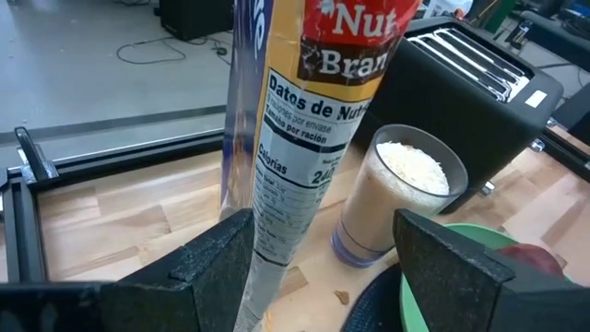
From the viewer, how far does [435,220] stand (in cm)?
41.6

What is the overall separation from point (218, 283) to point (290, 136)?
4.2 cm

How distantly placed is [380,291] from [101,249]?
276mm

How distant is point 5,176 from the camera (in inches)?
11.00

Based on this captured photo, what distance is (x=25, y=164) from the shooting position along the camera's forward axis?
0.946 feet

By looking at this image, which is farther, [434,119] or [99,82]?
[99,82]

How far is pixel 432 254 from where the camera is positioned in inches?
3.17

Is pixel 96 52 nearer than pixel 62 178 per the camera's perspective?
No

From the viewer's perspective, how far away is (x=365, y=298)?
30.1 cm

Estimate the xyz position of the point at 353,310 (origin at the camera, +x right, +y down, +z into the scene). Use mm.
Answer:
(55, 138, 291)

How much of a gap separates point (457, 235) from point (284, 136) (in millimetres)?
55

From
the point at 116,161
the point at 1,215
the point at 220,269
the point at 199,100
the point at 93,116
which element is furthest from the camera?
the point at 199,100

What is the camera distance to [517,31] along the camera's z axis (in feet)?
3.290

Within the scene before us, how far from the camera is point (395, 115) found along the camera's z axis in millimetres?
420

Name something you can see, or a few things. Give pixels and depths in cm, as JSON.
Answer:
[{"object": "cereal bag", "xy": [313, 138], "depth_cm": 8.1}]

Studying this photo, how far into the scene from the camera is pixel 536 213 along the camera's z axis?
48.8 cm

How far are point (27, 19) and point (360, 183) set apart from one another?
2595 mm

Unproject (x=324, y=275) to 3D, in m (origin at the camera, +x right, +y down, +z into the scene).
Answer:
(0.028, 0.111, 0.311)
